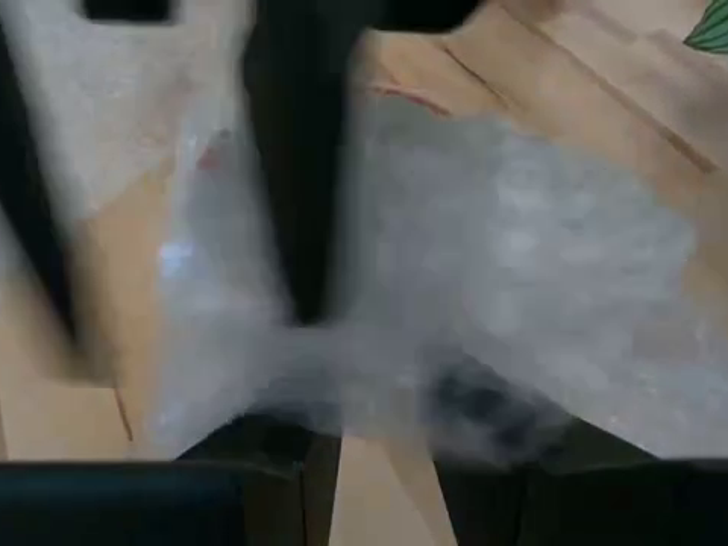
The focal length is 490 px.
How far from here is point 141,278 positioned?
238 millimetres

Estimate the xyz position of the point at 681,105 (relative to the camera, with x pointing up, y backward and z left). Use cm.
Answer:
(11.2, -33.8, -21.2)

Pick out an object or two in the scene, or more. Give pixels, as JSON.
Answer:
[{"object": "bubble wrap", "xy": [364, 378]}]

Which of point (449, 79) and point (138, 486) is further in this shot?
point (449, 79)

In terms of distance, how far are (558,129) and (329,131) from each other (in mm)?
279

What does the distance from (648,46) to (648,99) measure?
68 mm

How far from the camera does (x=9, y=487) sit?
1.26 inches

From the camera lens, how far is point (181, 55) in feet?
1.111

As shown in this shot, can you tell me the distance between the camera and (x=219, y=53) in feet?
1.131

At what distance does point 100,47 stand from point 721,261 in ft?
1.328

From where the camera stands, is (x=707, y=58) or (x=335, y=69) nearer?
(x=335, y=69)

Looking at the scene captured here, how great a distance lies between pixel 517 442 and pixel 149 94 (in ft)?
1.082

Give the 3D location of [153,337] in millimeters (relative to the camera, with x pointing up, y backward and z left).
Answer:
(-30, -220, 97)

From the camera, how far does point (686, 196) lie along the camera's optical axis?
0.289m

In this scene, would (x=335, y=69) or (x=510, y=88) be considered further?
(x=510, y=88)

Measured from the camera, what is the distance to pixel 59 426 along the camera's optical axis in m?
0.195

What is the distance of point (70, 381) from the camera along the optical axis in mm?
207

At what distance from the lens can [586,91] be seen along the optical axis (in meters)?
0.341
